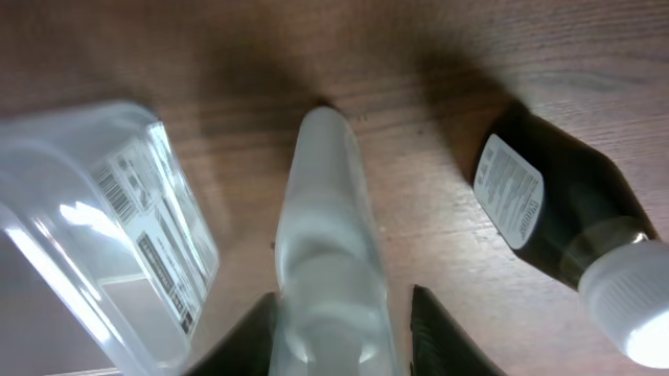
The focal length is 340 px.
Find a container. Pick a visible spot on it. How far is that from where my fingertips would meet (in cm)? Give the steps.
Where the fingertips would meet: at (330, 311), depth ≈ 9.5 cm
Container: at (554, 193), depth ≈ 11.9 cm
Ahead = object depth - fingertip depth = 11.9 - 9.5 = 2.4 cm
Right of the fingertips ≈ 7.9 cm
Down from the fingertips ≈ -3.2 cm
Straight-line distance = √(ahead² + right² + down²) = √(2.4² + 7.9² + (-3.2)²) = 8.9 cm
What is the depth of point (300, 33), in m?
0.15
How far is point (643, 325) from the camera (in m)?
0.09
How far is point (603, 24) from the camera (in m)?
0.15
